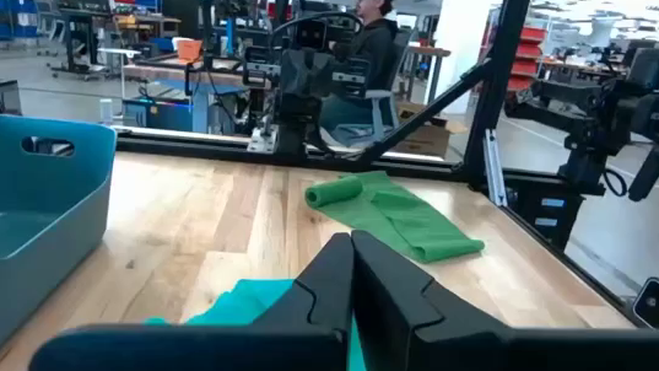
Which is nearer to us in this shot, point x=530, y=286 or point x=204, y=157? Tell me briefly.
Of point x=530, y=286 and point x=204, y=157, nearest the camera position is point x=530, y=286.

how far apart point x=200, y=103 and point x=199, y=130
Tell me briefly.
The distance from point x=200, y=103 to point x=199, y=130 is 0.155m.

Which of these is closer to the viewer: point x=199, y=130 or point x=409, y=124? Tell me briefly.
Of point x=199, y=130 and point x=409, y=124, nearest the camera position is point x=409, y=124.

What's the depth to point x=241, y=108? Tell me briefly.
The camera sees point x=241, y=108 at a depth of 2.429m.

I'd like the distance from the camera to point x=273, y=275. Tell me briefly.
Point x=273, y=275 has a depth from the camera of 0.422m.

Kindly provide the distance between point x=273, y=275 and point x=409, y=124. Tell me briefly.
The straight-line distance between point x=273, y=275 and point x=409, y=124 is 0.446m.

